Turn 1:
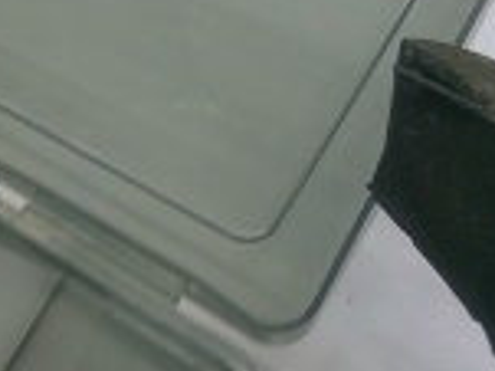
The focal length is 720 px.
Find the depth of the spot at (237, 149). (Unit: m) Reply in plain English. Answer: 0.155 meters or so.
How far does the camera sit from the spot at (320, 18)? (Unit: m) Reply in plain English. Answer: It's about 0.162 meters away.
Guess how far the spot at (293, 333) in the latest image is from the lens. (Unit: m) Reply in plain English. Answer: Approximately 0.144 meters.
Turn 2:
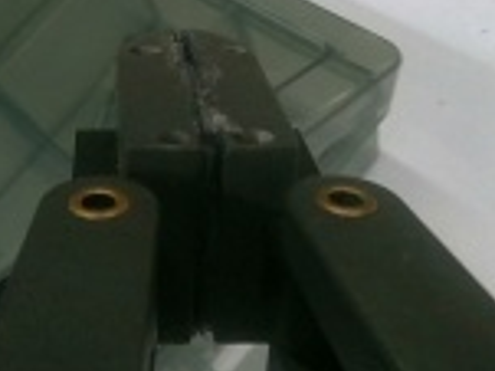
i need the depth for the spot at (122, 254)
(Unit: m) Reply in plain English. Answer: 0.068 meters, roughly.
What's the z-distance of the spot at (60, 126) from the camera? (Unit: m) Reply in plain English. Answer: Looks like 0.244 meters.
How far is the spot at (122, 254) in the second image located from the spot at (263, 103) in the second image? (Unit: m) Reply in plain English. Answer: That's roughly 0.034 meters.
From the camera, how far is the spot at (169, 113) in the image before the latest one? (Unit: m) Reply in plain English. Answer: Around 0.159 meters.
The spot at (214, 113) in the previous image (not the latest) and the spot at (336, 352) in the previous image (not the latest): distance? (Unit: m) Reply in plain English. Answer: About 0.055 meters.
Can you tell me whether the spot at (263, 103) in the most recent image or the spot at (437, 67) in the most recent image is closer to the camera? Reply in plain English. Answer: The spot at (263, 103) in the most recent image sits closer.
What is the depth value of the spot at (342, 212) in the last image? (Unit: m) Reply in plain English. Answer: It's 0.078 meters away.
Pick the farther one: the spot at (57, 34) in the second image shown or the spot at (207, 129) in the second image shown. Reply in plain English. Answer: The spot at (57, 34) in the second image shown is further away.
